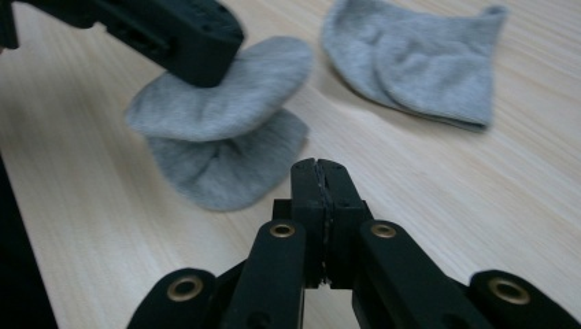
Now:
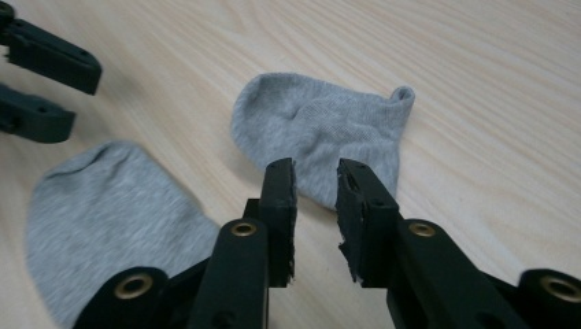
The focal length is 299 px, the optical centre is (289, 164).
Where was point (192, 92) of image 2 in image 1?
[271, 25]
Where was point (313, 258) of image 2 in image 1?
[406, 163]
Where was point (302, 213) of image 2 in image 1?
[390, 124]
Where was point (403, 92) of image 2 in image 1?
[494, 8]
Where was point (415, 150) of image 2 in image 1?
[505, 71]
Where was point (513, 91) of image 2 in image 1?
out of view
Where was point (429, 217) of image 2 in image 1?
[528, 129]
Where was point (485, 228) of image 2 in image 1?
out of view
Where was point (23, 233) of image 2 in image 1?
[120, 138]
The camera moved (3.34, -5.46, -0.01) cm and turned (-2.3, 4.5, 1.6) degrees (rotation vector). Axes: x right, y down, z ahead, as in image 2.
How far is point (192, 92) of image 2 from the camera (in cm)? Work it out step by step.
Match in image 1: (271, 25)
Lens distortion: small
With the camera's turn undone = (271, 25) rotated by (2.3, -4.5, -1.6) degrees = (242, 10)
Shift in y = 10 - 92 = -82 px
Pixels from centre = 10 - 164 = -154 px
Depth = (focal length · move down - pixels from centre · move ahead) / shift = (299 · (-5.46) - (-154) · (-0.01)) / (-82) = (-1632.54 - 1.54) / (-82) = -1634.08 / (-82) = 19.9 cm
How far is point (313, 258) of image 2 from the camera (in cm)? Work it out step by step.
Match in image 1: (406, 163)
Lens distortion: small
With the camera's turn undone = (406, 163) rotated by (2.3, -4.5, -1.6) degrees = (380, 148)
Shift in y = 148 - 258 = -110 px
Pixels from centre = 148 - 164 = -16 px
Depth = (focal length · move down - pixels from centre · move ahead) / shift = (299 · (-5.46) - (-16) · (-0.01)) / (-110) = (-1632.54 - 0.16) / (-110) = -1632.7 / (-110) = 14.8 cm
